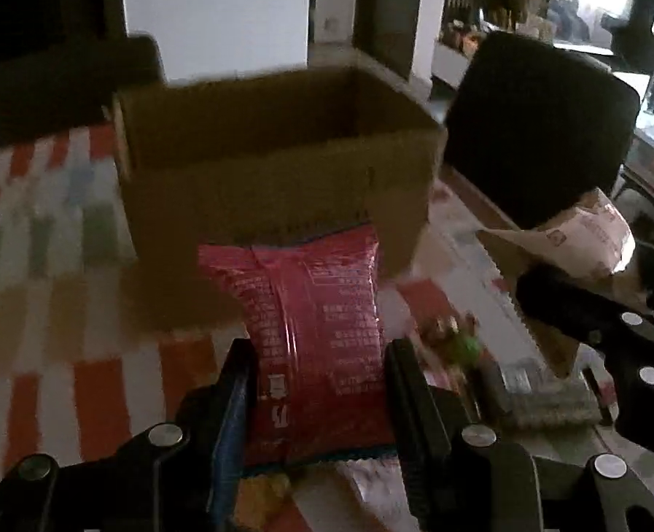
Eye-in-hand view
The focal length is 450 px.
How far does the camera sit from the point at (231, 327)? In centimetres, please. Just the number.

36.0

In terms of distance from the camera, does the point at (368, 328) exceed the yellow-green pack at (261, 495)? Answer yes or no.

No.

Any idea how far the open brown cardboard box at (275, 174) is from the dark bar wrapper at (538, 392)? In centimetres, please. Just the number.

24.3

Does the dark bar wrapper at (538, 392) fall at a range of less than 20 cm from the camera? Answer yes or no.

No.

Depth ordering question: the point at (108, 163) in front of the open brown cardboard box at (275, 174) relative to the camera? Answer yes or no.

No.

